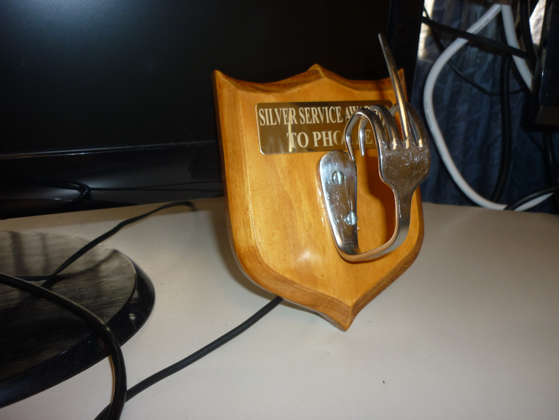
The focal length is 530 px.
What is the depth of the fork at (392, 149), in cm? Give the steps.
Edge pixels: (381, 34), (348, 260)
Physical size ≈ 10.8 cm
Apparent size = sqrt((381 - 348)^2 + (260 - 34)^2) = 228 px
Distance = focal length * physical size / apparent size = 530 * 10.8 / 228 = 25.1 cm
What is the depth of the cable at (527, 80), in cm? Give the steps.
Edge pixels: (492, 5), (524, 210)
Physical size ≈ 17.3 cm
Apparent size = sqrt((524 - 492)^2 + (210 - 5)^2) = 207 px
Distance = focal length * physical size / apparent size = 530 * 17.3 / 207 = 44.3 cm
